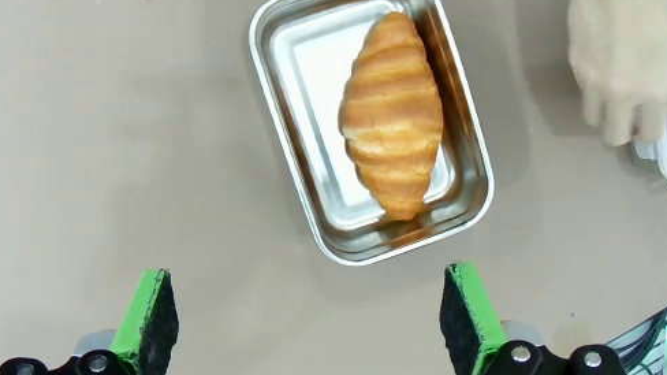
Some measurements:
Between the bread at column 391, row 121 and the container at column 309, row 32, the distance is 9.1 centimeters.
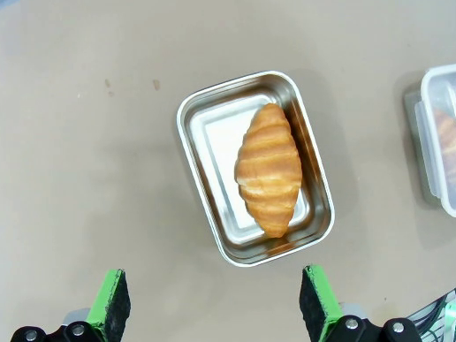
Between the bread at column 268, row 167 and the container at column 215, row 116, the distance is 8.7 centimeters.
